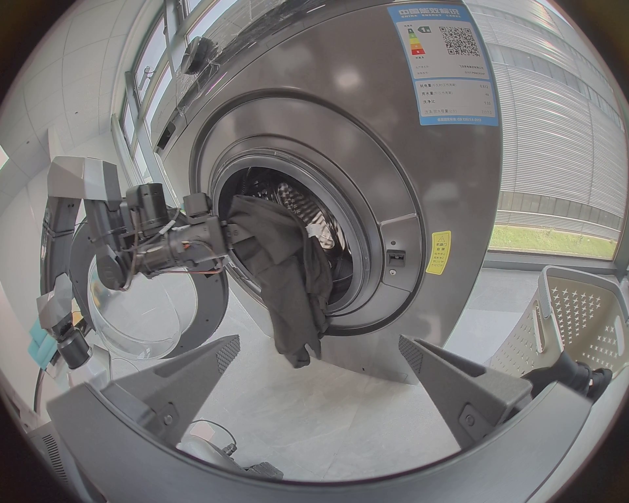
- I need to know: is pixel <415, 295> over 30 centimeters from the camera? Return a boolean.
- False
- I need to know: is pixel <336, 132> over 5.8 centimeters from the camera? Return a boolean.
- True
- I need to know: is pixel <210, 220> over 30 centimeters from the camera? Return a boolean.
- False
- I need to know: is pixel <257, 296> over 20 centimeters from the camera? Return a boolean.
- True
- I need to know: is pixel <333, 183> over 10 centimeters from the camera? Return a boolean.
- True
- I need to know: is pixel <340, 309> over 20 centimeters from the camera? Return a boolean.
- True
